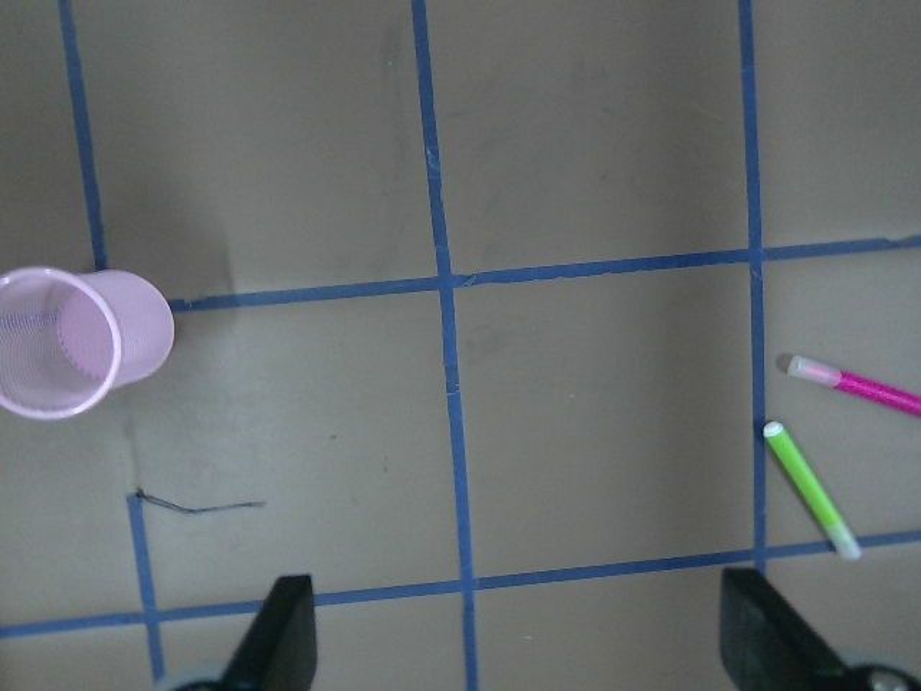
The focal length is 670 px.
<question>lateral offset of the green pen @ (779, 438) from the gripper fingers?</question>
<answer>Right: 23.2 cm.</answer>
<question>From the wrist cam's point of view, where is the pink pen @ (803, 367) relative to the gripper's aim, horizontally and vertically?</question>
<answer>Right: 25.1 cm / up: 0.0 cm.</answer>
<question>Still short of the pink pen @ (803, 367) after the jaws advance 84 cm straight ahead? Reply YES or NO.</question>
<answer>NO.</answer>
<question>Moving forward 70 cm along where it's aimed, does the hand stay short of the green pen @ (779, 438)? Reply YES or NO.</question>
<answer>NO.</answer>
